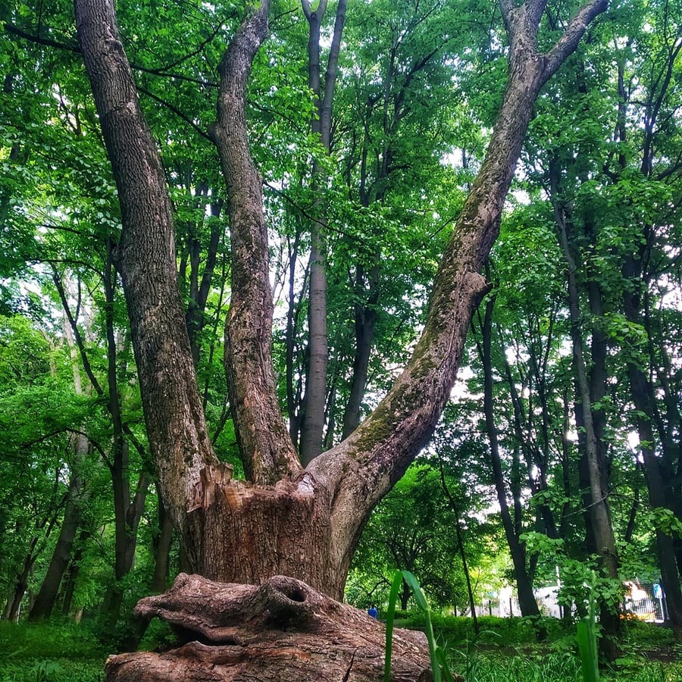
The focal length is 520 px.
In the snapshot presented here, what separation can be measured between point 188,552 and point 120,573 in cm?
594

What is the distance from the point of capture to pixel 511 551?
10656 mm

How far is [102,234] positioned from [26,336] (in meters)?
8.79

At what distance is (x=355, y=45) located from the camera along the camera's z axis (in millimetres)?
10820

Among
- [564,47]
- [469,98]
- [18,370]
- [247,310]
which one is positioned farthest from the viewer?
[18,370]

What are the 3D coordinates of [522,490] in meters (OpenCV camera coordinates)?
(4.73, 3.90, 13.56)

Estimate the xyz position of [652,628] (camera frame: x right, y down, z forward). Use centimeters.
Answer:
(658, 607, 1098)

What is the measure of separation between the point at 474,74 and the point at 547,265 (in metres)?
4.98

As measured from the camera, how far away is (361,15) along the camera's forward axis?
10.2m

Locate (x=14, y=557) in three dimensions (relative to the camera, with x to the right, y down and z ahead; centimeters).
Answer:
(-868, 576, 1384)

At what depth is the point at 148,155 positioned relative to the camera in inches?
141

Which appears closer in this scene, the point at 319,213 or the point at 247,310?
the point at 247,310

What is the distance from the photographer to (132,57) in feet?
19.6

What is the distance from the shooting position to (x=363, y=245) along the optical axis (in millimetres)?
5617

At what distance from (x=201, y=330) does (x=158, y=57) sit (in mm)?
4242

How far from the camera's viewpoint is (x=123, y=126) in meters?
3.57

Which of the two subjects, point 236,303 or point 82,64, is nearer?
point 236,303

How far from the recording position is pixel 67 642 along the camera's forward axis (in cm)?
802

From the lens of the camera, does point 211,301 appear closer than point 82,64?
No

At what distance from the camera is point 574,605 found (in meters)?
5.86

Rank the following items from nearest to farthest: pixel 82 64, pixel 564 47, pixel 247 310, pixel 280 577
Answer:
pixel 280 577 < pixel 247 310 < pixel 564 47 < pixel 82 64

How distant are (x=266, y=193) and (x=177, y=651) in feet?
19.4

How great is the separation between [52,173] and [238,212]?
3341 millimetres
